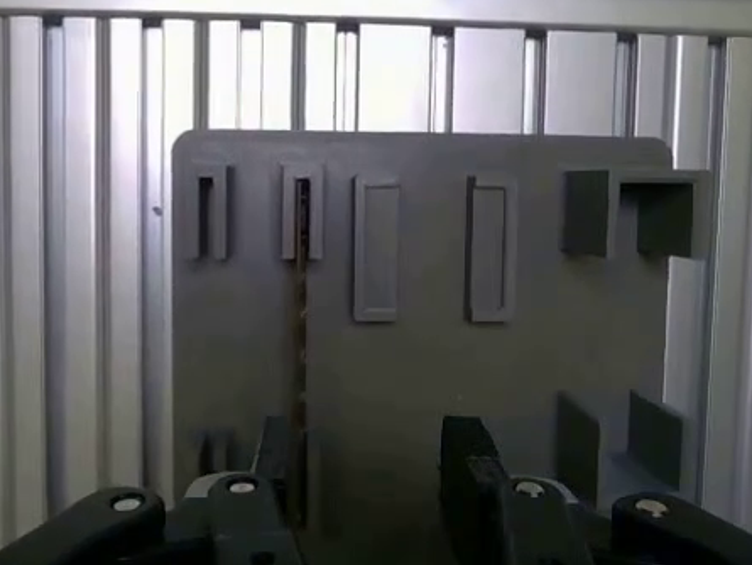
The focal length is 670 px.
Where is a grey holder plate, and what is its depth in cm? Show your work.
Position in the image: (485, 285)
Endpoints: (174, 370), (660, 376)
Size in the image = √((660 - 174)² + (376 - 370)²) = 486 px
Actual size ≈ 20.4 cm
Distance from the camera = focal length · actual size / size in the image = 670 · 20.4 / 486 = 28.1 cm
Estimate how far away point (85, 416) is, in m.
0.276
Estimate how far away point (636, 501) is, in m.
0.111
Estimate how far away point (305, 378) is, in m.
0.272
